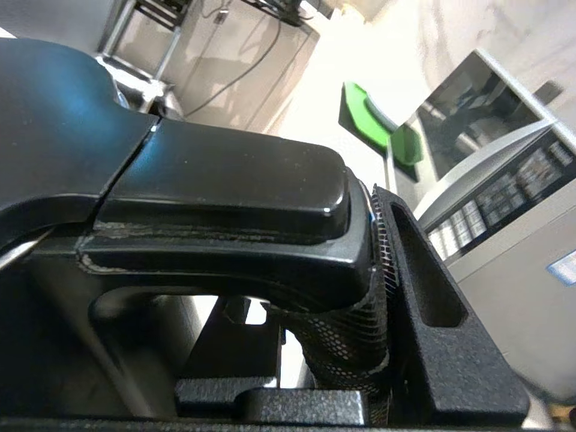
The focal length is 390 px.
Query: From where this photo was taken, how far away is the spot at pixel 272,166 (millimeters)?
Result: 77 mm
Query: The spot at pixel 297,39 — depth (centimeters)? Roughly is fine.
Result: 132 cm
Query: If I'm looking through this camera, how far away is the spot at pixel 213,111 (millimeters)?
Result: 1566 mm
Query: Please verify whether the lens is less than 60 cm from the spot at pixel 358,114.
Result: no
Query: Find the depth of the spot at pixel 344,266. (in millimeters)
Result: 66 mm
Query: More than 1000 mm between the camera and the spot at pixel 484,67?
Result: no
